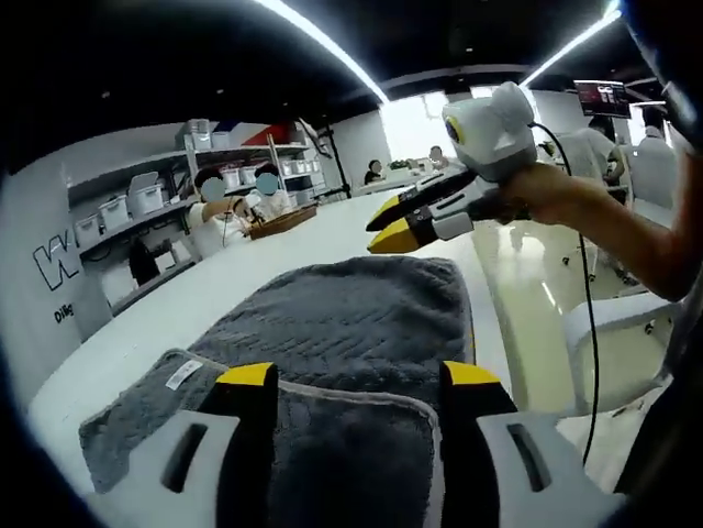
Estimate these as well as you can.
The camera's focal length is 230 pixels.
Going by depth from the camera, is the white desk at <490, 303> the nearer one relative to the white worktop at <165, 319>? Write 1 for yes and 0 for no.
1
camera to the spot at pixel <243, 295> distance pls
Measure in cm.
About 40.5 cm.
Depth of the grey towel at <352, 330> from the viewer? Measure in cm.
About 21.7 cm.
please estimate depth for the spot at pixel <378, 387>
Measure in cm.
About 14.2 cm.
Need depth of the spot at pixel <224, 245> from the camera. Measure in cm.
About 133.8 cm.
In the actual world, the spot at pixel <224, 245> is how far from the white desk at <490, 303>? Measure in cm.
About 151.1 cm.
